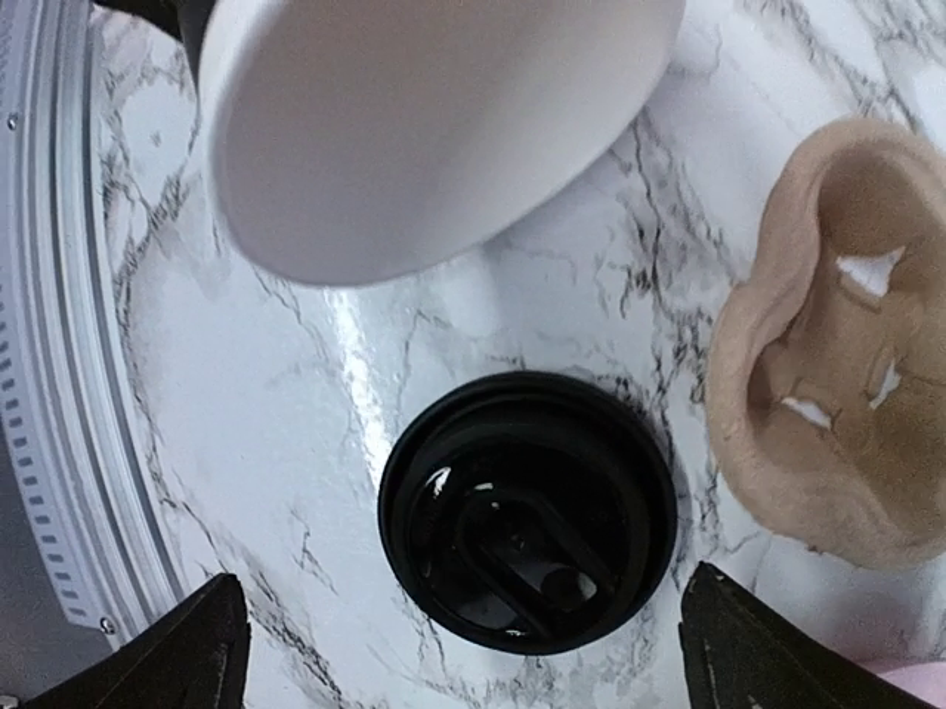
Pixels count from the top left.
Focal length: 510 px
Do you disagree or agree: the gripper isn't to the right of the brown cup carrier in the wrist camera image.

Agree

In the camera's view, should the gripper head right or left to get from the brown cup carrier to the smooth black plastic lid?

Left

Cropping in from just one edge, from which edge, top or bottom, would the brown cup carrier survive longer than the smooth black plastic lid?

Bottom

